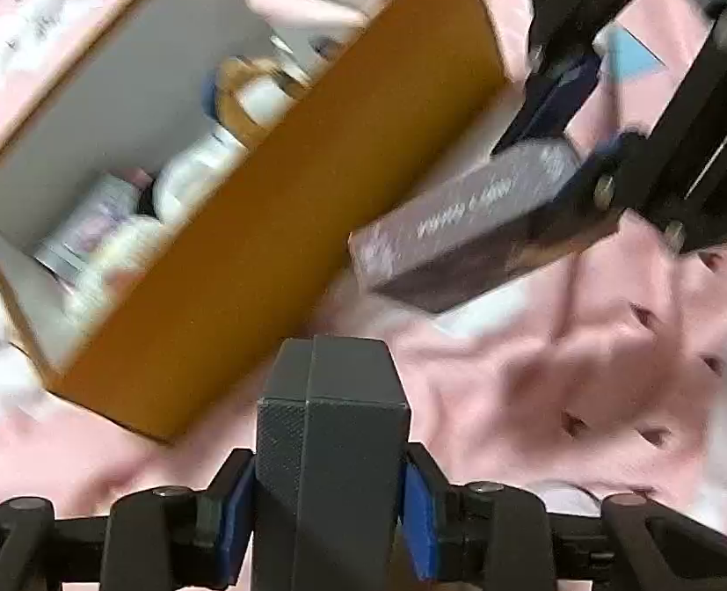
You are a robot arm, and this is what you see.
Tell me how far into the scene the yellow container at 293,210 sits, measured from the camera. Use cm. 31.8cm
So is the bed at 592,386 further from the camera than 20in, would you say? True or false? False
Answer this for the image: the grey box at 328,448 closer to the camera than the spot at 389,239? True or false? True
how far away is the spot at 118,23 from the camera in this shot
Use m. 0.401m
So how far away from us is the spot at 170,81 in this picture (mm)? 453mm
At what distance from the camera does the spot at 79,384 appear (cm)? 28.1cm
